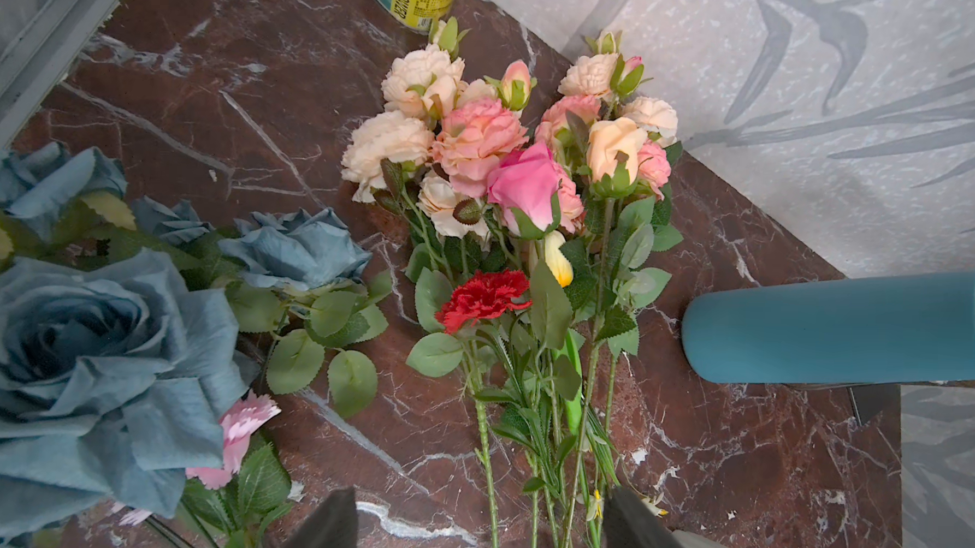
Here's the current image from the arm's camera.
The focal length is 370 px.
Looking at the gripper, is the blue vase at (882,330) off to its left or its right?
The blue vase lies to the gripper's right.
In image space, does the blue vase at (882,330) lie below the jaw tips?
No.
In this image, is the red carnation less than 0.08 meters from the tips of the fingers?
no
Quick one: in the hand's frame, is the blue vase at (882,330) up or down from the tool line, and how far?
The TCP, moving up or down in the end effector's frame to center on the blue vase at (882,330), needs to go 0.059 meters down.
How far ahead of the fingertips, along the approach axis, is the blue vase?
The fingertips would come level with the blue vase after a forward move of 0.179 meters.
